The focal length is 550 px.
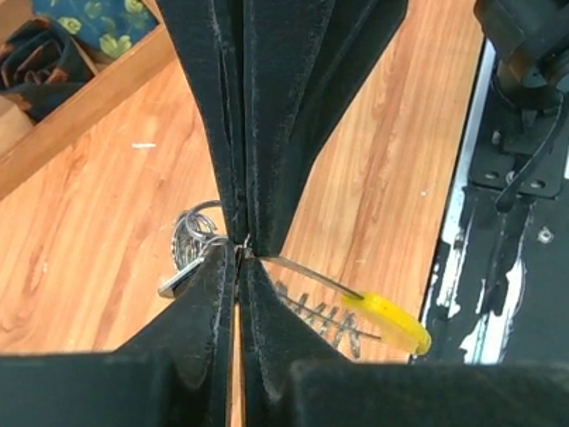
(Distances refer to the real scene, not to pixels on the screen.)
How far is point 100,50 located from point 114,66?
0.06 meters

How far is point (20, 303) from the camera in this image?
52.8 centimetres

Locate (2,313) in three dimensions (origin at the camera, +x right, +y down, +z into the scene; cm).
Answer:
(-28.1, 10.0, 52.8)

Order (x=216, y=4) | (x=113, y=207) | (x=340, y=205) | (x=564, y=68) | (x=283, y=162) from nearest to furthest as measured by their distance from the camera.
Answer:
(x=216, y=4) < (x=283, y=162) < (x=564, y=68) < (x=340, y=205) < (x=113, y=207)

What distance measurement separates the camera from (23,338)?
51.7cm

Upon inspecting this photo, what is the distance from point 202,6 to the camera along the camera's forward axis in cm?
10.4

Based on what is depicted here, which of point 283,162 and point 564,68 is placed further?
point 564,68

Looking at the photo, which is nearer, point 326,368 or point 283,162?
point 326,368

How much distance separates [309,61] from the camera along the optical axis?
0.352ft

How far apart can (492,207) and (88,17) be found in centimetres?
43.1

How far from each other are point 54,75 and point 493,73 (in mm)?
404

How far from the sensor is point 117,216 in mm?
533

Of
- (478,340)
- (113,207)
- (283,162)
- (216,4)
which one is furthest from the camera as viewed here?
(113,207)

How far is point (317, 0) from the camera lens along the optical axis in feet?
0.32

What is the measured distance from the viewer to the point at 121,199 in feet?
1.76

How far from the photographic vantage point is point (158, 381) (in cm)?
3.7

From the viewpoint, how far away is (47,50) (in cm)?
54.0

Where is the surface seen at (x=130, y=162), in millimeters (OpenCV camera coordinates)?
(-157, -52, 546)

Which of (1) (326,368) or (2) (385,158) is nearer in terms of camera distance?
(1) (326,368)

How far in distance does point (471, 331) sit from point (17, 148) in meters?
0.45

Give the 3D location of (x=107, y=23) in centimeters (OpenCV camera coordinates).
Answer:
(-18.4, -19.8, 55.3)

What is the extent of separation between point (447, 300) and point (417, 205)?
3.28 inches

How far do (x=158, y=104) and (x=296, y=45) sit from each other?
0.48m
